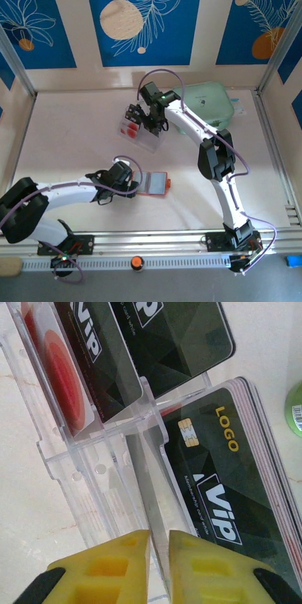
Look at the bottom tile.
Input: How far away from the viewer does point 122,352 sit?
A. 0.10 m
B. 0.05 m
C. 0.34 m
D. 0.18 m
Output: A
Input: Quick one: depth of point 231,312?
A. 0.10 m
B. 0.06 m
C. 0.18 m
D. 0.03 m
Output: C
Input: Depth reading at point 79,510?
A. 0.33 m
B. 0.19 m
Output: B
